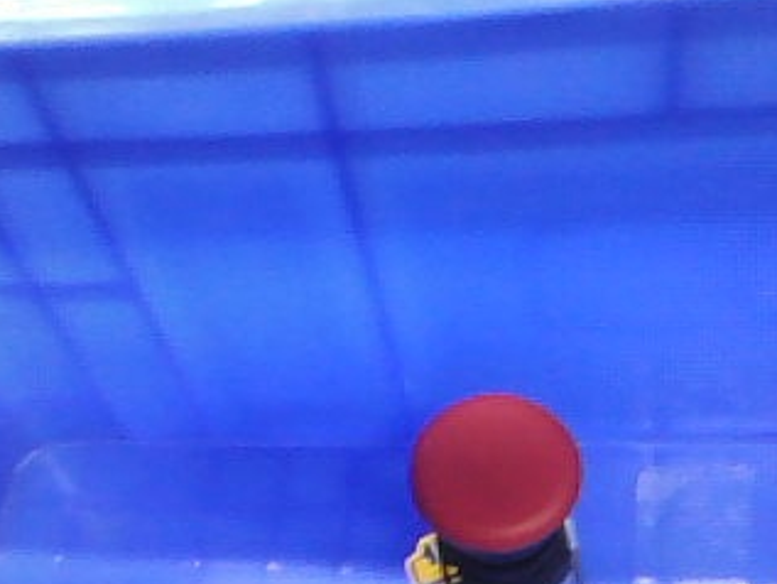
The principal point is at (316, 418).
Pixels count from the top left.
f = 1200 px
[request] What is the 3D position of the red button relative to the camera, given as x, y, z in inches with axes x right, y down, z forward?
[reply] 1.5, 0.4, 10.3
